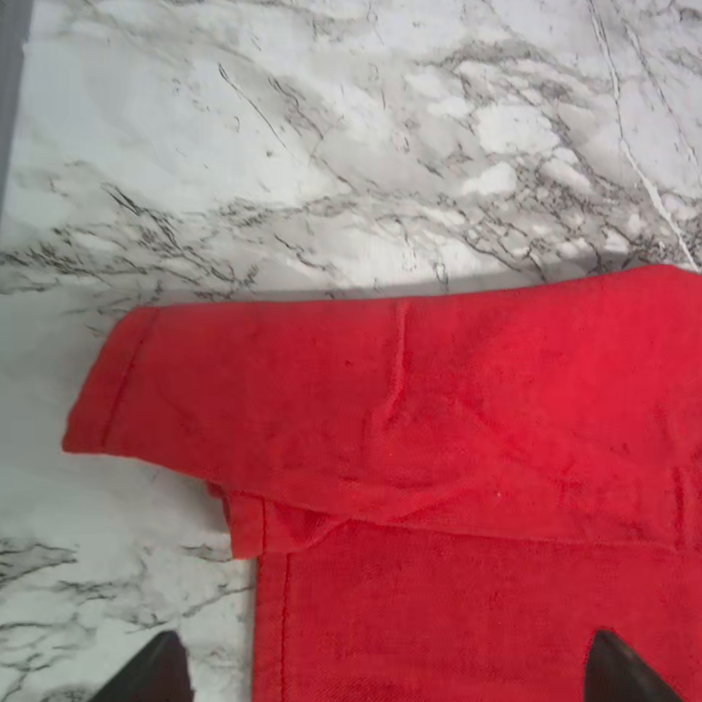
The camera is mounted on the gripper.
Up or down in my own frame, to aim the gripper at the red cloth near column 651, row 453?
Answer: down
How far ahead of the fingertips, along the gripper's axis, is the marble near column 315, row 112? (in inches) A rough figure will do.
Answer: 9in
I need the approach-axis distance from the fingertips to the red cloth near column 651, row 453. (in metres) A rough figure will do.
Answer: 0.16m
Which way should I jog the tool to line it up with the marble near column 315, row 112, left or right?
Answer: left
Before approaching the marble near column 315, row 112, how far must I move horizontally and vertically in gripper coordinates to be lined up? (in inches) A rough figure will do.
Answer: left 1in / up 3in
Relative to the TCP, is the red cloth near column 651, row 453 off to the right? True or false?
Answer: true
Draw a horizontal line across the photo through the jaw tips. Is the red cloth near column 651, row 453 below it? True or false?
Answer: false
